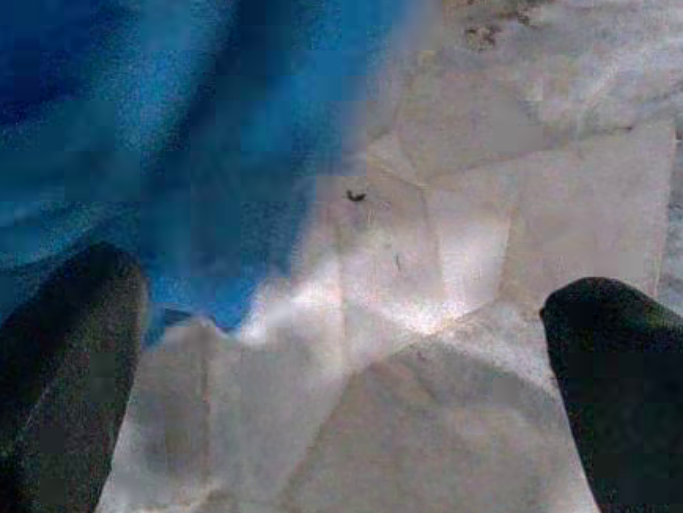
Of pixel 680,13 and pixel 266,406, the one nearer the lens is pixel 266,406.
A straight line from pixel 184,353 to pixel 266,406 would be 0.103 m long.
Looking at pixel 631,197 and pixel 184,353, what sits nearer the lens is pixel 184,353.
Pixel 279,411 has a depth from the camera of 0.670 m.
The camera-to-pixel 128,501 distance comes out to 0.611 m.
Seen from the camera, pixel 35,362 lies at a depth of 0.067 m.
